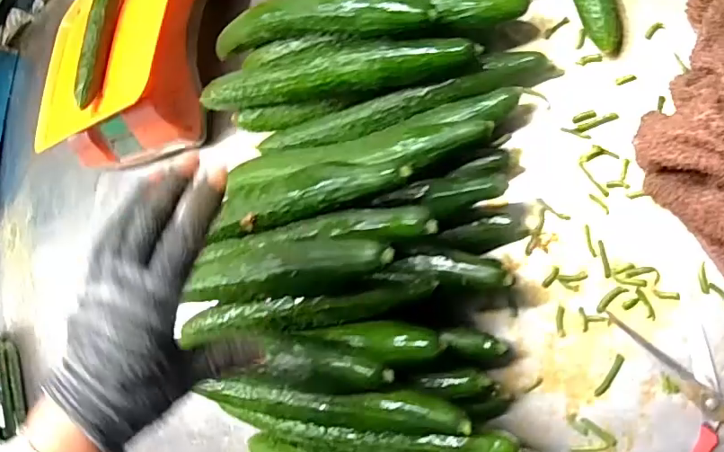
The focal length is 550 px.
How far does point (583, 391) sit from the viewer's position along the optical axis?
355 mm

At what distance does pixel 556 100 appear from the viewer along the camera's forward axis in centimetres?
39.6

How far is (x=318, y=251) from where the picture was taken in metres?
0.33

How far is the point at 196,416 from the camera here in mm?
584

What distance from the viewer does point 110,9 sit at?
0.56 m

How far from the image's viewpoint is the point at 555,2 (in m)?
0.41

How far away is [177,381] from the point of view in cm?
26.9

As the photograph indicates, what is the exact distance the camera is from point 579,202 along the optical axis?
0.38 metres

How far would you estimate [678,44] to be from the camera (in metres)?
0.35
